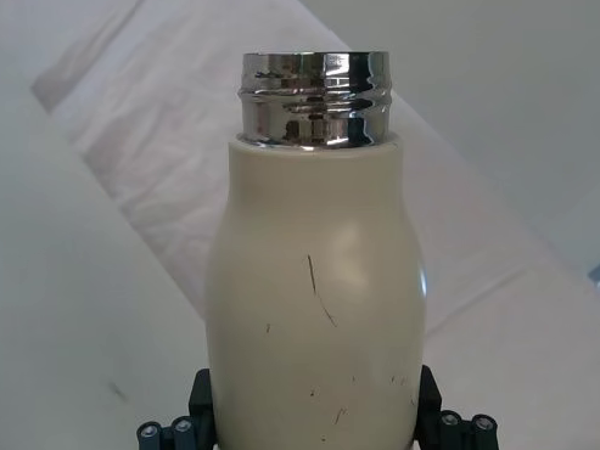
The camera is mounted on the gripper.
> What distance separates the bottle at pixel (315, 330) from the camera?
Approx. 12.3 cm.
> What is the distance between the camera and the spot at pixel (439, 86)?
Approx. 75.8 cm.
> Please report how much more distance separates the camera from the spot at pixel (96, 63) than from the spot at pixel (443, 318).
Approx. 15.7 cm.
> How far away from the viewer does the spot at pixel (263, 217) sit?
Approx. 12.3 cm.
